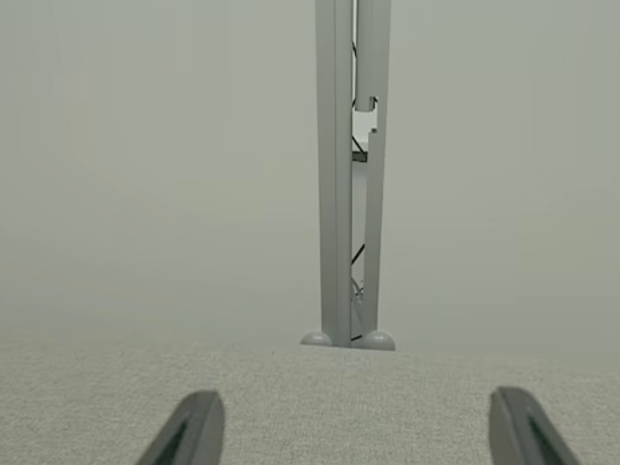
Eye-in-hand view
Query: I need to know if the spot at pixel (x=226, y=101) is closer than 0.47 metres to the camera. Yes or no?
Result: No
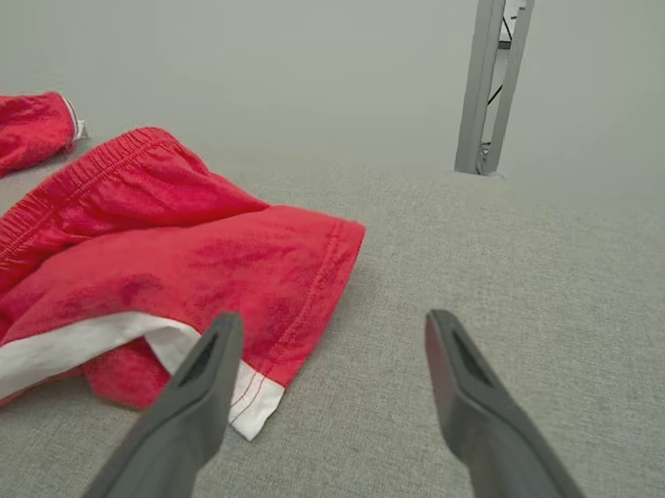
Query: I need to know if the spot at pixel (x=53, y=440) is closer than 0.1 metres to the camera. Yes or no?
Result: No
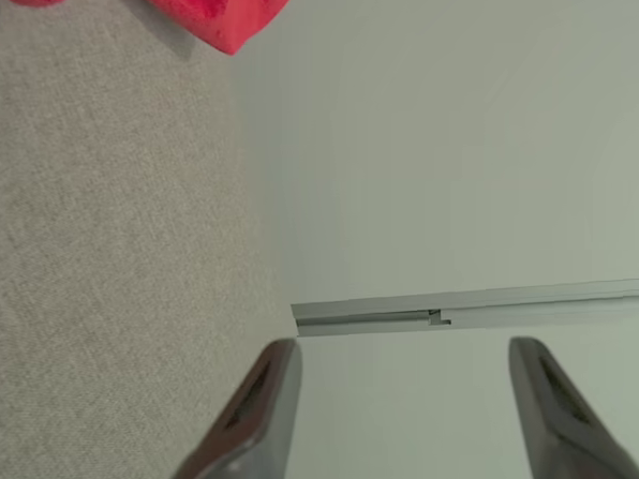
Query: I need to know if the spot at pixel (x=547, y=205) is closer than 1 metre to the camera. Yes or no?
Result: Yes
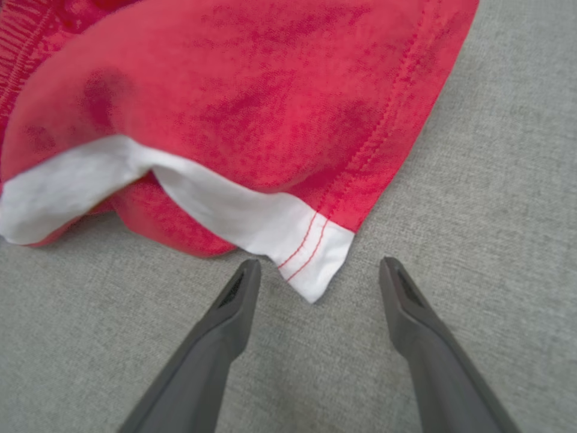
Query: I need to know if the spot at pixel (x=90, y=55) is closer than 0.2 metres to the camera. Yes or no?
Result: Yes
